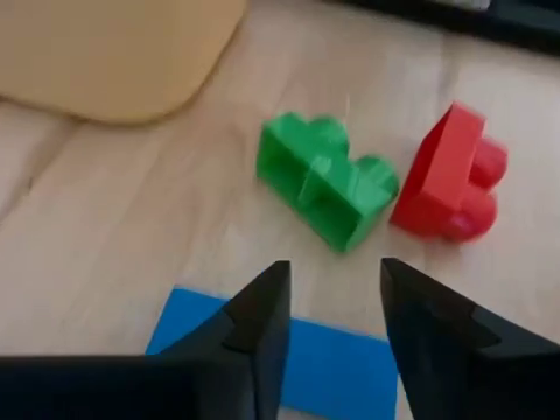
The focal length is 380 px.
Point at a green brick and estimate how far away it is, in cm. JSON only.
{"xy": [324, 175], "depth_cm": 15.7}
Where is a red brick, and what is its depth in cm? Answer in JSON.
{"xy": [452, 175], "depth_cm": 16.5}
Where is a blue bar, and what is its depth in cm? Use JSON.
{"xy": [316, 356], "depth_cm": 13.6}
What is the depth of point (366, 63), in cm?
25.0
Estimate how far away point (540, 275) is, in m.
0.179
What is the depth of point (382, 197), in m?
0.156
